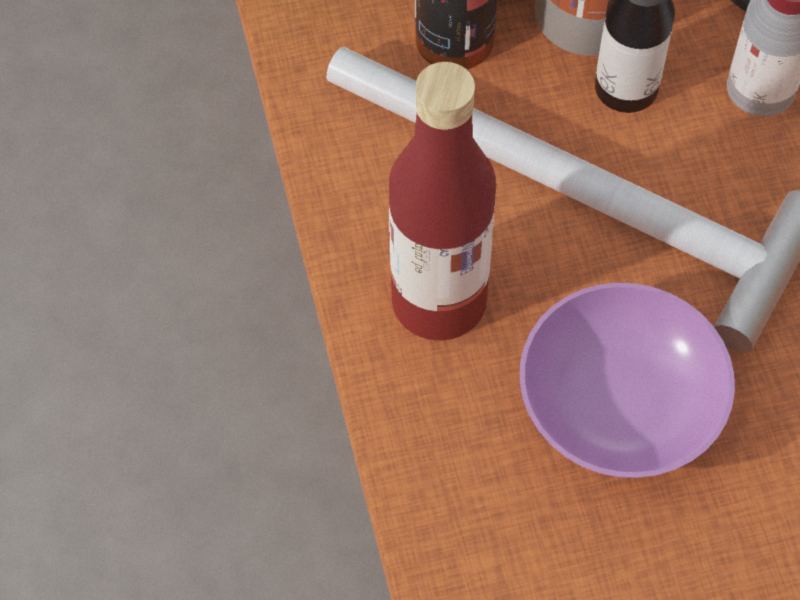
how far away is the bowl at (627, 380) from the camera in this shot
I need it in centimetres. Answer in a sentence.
The bowl at (627, 380) is at a depth of 105.0cm.
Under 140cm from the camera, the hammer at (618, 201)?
yes
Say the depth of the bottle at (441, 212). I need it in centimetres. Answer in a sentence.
The bottle at (441, 212) has a depth from the camera of 93.8cm.
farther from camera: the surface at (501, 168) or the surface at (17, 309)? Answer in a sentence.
Comparing the surface at (501, 168) with the surface at (17, 309), the object at greater depth is the surface at (17, 309).
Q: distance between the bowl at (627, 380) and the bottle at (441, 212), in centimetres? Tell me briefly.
Straight-line distance, the bowl at (627, 380) to the bottle at (441, 212): 18.8cm.
